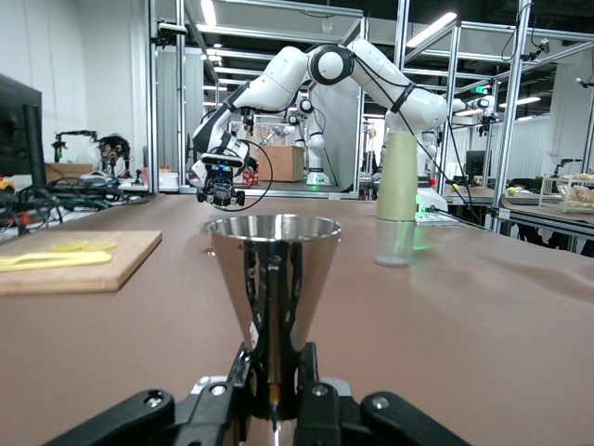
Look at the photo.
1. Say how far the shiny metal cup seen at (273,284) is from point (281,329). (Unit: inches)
around 0.7 in
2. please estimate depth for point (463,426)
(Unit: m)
around 0.246 m
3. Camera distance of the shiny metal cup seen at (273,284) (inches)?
around 4.5 in
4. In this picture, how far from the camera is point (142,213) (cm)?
around 116.3 cm
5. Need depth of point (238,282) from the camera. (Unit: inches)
around 4.6 in
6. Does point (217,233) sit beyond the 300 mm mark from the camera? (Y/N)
N
